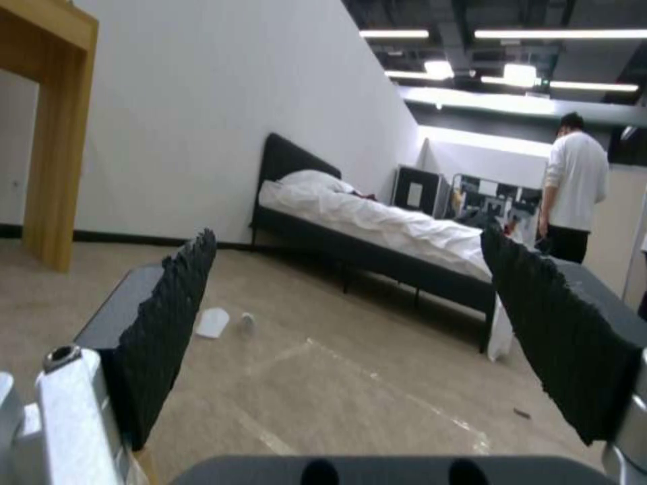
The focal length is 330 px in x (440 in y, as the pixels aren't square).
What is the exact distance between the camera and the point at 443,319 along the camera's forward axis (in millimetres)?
2507

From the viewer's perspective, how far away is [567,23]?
5363mm

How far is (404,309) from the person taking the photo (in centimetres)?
245.6

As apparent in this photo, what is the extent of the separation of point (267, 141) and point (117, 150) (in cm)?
126.3

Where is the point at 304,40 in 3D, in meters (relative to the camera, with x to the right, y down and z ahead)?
(-0.196, -1.457, 3.135)

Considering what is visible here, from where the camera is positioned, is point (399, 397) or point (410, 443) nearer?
point (410, 443)

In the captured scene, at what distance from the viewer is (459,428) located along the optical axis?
3.563ft

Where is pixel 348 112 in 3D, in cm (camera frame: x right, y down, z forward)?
(28.9, -121.5, 406.6)

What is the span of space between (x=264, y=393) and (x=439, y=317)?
6.170 ft

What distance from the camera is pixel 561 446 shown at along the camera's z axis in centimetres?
115.0

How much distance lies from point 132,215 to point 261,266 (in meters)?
0.892

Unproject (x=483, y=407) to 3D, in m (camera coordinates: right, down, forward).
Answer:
(0.620, 0.482, 1.277)

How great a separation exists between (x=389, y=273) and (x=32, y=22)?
2052mm

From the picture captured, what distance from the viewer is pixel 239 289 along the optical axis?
1813 mm

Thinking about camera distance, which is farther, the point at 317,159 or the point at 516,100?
the point at 516,100

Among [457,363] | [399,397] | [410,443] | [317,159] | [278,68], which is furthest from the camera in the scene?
[317,159]

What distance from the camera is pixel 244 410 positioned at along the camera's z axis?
0.862 meters

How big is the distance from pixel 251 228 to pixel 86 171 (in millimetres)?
1340

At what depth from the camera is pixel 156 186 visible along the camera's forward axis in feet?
6.974

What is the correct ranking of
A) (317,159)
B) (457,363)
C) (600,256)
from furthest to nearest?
(600,256) → (317,159) → (457,363)

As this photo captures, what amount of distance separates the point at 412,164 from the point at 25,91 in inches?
232.77

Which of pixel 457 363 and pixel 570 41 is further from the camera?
pixel 570 41

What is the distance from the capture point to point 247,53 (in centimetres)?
258.3
